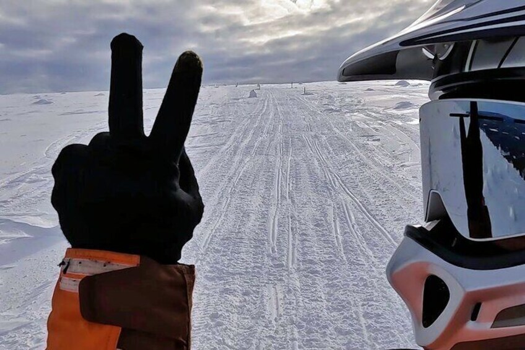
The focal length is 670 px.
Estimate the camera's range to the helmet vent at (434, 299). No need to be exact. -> 0.70m.
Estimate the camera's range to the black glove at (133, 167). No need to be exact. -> 0.58m.
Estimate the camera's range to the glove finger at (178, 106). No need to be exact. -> 0.59m.
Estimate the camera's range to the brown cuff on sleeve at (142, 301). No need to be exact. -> 0.56m.
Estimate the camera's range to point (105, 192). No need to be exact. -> 0.57m.
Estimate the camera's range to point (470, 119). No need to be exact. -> 0.64m.
